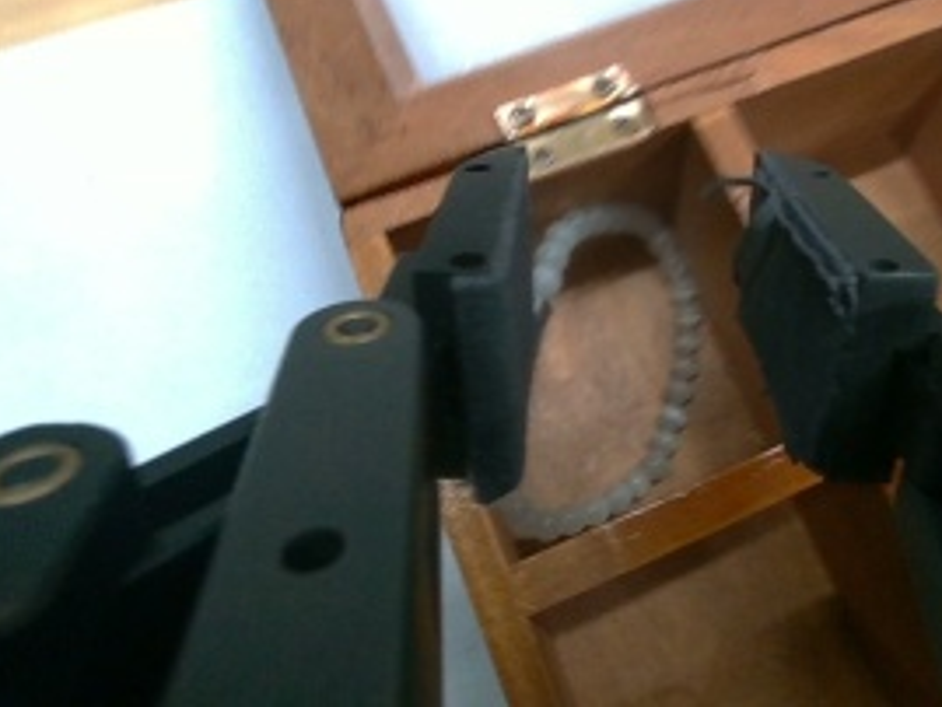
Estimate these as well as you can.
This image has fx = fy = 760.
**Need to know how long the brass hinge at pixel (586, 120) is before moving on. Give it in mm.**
About 24 millimetres.

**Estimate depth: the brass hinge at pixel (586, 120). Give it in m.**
About 0.133 metres.

